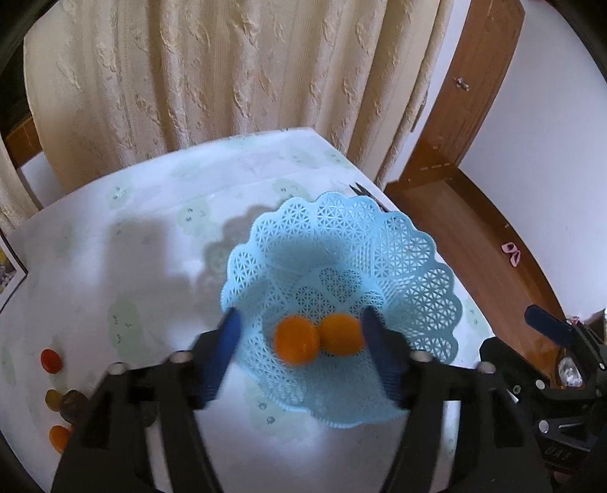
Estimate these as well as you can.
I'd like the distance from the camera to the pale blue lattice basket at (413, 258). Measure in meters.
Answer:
0.237
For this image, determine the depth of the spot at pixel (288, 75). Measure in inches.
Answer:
21.0
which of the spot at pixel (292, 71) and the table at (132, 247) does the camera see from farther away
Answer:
spot at pixel (292, 71)
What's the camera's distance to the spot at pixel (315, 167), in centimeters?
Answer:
35.9
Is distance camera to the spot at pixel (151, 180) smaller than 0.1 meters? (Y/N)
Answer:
N
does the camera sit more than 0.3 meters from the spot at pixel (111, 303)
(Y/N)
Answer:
N
